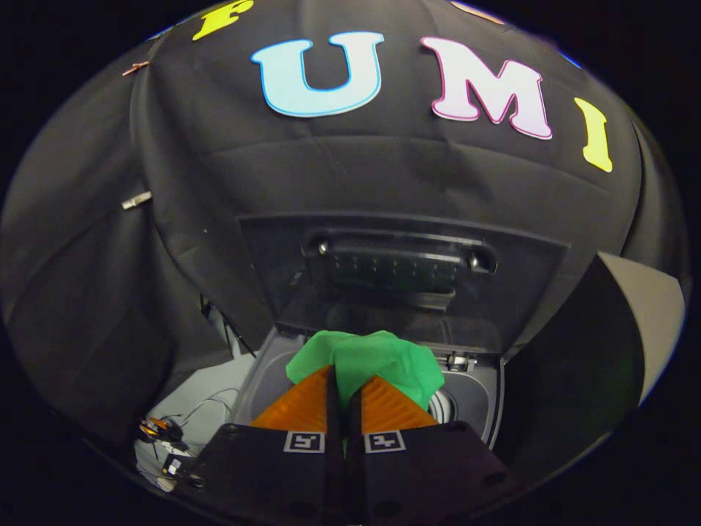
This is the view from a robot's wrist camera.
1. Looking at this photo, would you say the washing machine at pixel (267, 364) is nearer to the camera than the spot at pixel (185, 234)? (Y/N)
Y
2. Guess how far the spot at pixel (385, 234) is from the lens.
22.7 centimetres
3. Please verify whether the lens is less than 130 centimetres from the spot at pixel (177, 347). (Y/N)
Y
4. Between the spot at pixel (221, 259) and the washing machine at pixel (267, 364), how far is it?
61.3 centimetres
